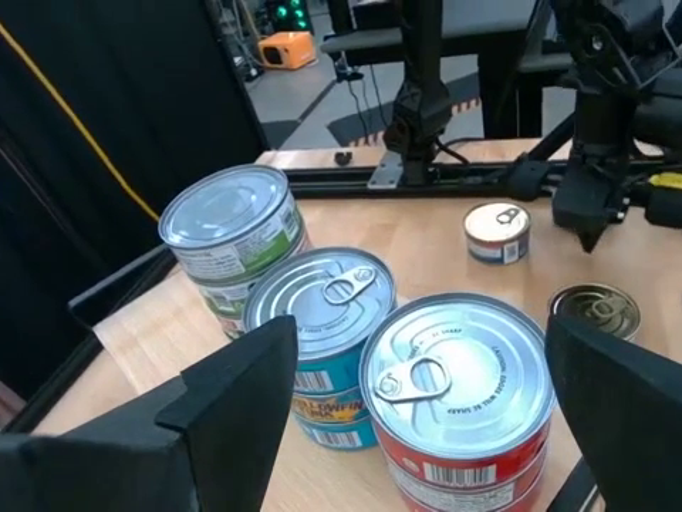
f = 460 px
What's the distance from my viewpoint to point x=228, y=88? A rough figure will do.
From where the picture was taken, point x=228, y=88 is about 1924 mm away.
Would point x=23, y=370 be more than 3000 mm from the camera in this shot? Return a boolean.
false
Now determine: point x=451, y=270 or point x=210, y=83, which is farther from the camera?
Of point x=451, y=270 and point x=210, y=83, the one sitting further away is point x=210, y=83.
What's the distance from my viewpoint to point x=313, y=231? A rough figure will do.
The picture puts point x=313, y=231 at a depth of 758 mm.
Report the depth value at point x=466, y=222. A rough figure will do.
In this image, the depth of point x=466, y=222 is roughly 612 mm.
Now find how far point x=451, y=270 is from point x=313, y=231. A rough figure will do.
The straight-line distance between point x=313, y=231 and point x=451, y=270 is 252 mm.
